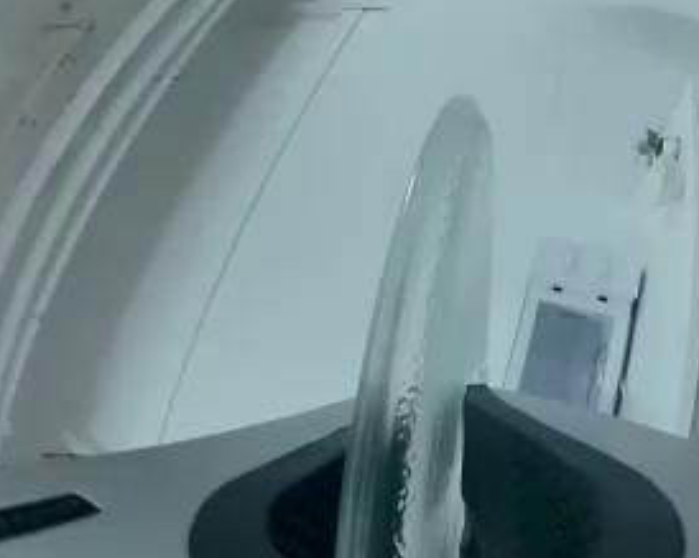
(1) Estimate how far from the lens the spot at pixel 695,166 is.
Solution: 0.44 m
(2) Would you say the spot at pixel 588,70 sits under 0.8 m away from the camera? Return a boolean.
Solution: False
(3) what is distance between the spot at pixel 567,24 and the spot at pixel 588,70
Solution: 0.30 m
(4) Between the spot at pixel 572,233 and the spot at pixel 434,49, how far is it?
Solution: 1.01 m
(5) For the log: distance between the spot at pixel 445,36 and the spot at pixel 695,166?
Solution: 1.36 m
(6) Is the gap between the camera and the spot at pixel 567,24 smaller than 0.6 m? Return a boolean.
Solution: False
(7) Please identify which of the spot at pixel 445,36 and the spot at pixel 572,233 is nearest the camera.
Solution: The spot at pixel 572,233
